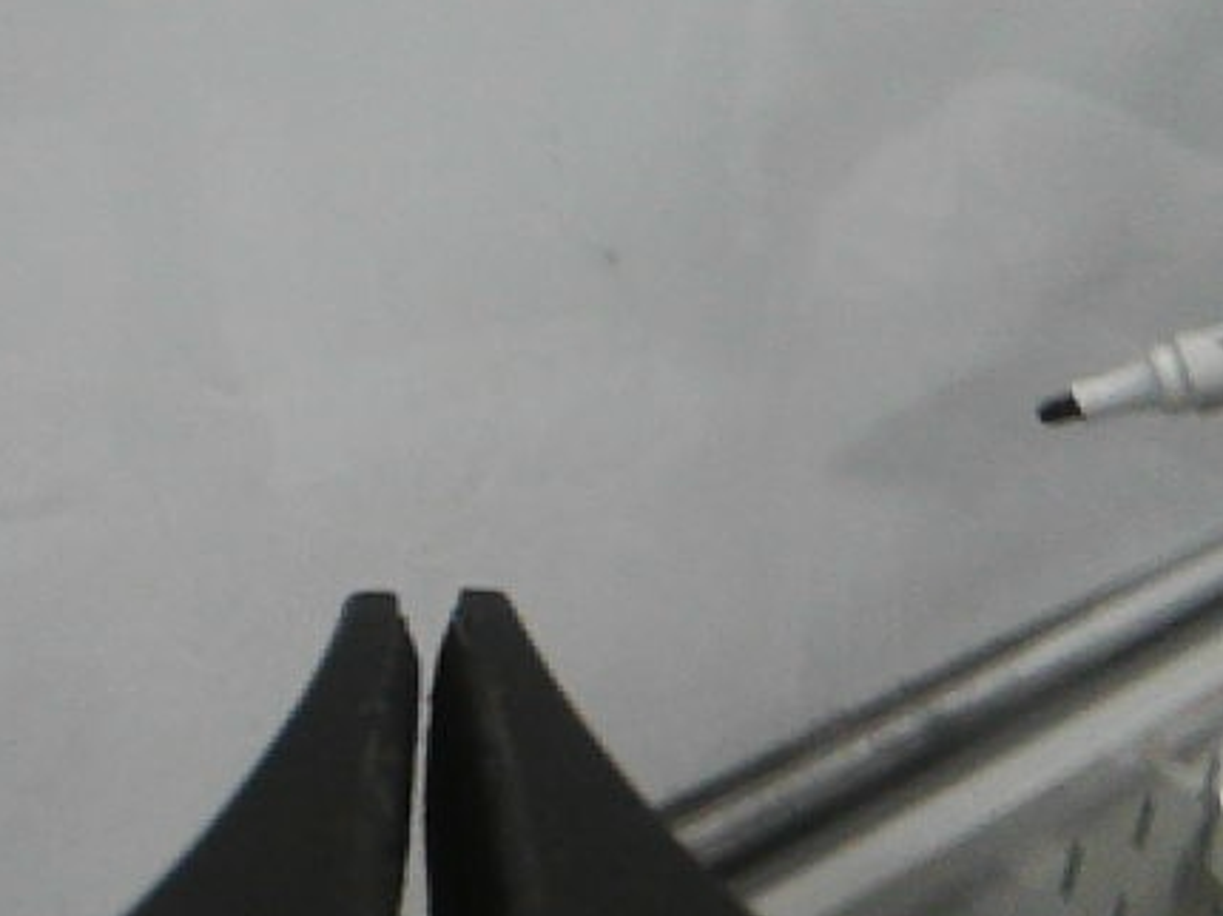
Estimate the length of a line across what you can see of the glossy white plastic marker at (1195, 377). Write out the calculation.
True span: about 1.4 cm
Endpoints: (1181, 334), (1206, 409)
Apparent span = sqrt((1206 - 1181)^2 + (409 - 334)^2) = 79 px
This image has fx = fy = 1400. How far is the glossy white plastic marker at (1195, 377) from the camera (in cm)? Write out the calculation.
Distance from the camera = focal length * true span / apparent span = 1400 * 1.4 / 79 = 24.8 cm
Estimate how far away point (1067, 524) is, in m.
0.365
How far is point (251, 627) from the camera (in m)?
0.228
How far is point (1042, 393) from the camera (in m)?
0.337
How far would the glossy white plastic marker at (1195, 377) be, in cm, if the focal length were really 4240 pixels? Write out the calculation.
Distance from the camera = focal length * true span / apparent span = 4240 * 1.4 / 79 = 75.1 cm
